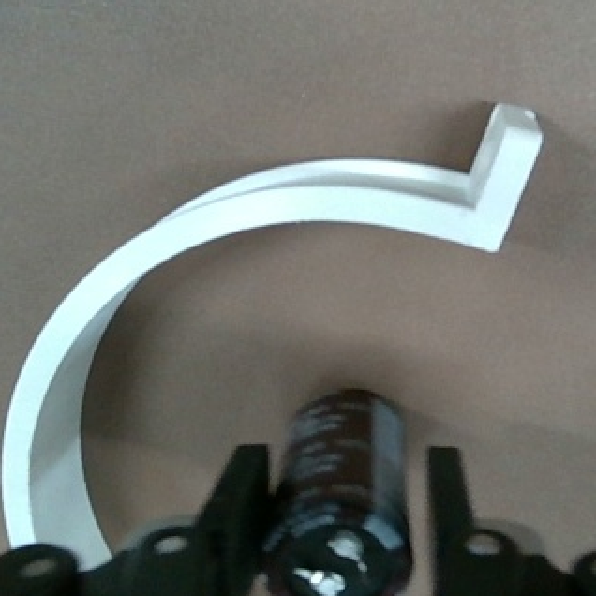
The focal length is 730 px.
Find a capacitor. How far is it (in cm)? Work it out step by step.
Position in the image: (338, 546)
Opposite edges: (275, 512), (405, 504)
Size in the image = √((405 − 275)² + (512 − 504)²) = 130 px
Actual size ≈ 2.5 cm
Depth = focal length × actual size ÷ size in the image = 730 × 2.5 ÷ 130 = 14.0 cm
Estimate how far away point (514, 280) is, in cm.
16.6
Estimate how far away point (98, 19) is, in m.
0.16
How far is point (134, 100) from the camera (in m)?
0.16
